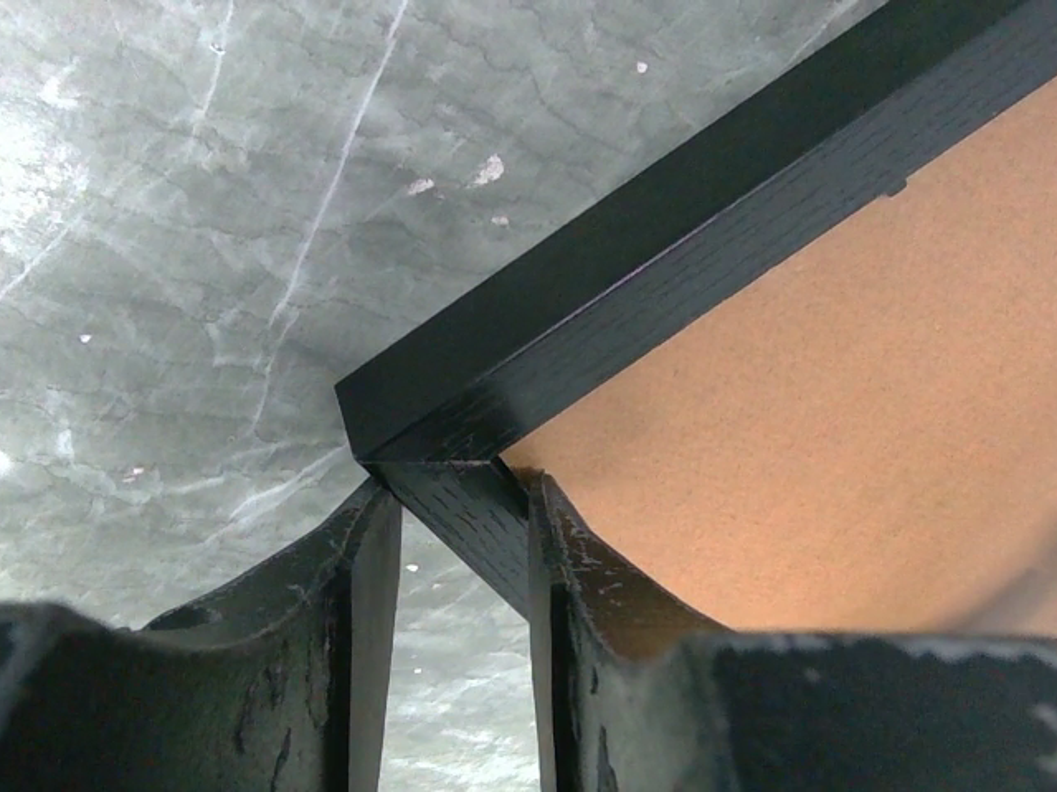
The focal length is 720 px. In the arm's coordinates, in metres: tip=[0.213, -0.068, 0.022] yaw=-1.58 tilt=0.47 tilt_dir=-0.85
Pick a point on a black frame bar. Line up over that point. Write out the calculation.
Black frame bar: at (820, 144)
Spot straight below the gripper: (466, 484)
Error right in the image ≈ 0.064 m
Error up in the image ≈ 0.067 m
Image right, in the arm's axes = (cos(yaw), sin(yaw)) = (cos(-1.58), sin(-1.58)) = (-0.009, -1.000)
Image up, in the arm's axes = (-sin(yaw), cos(yaw)) = (1.000, -0.009)
Move = error right × image right + error up × image up = 0.064 × (-0.009, -1.000) + 0.067 × (1.000, -0.009) = (0.066, -0.065) m
Target = tip + move = (0.213, -0.068) + (0.066, -0.065) = (0.279, -0.133) m
Length of the move = √(0.066² + (-0.065)²) = 0.093 m
Lined up to begin with (within 0.02 m)? 0.093 ≥ 0.02, so no
